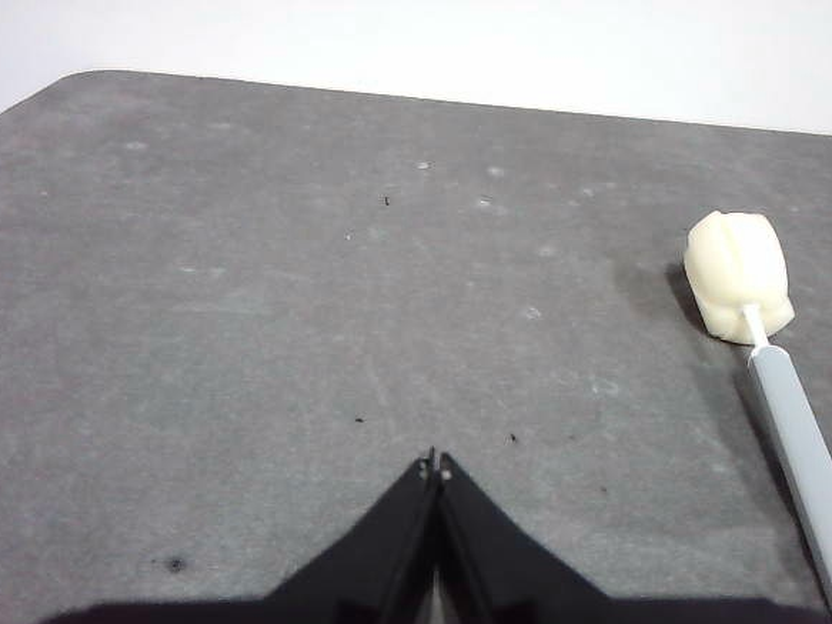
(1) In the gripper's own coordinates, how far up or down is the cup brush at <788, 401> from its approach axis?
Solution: down by 6.4 centimeters
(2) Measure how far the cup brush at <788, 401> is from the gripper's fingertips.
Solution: approx. 24.7 centimeters
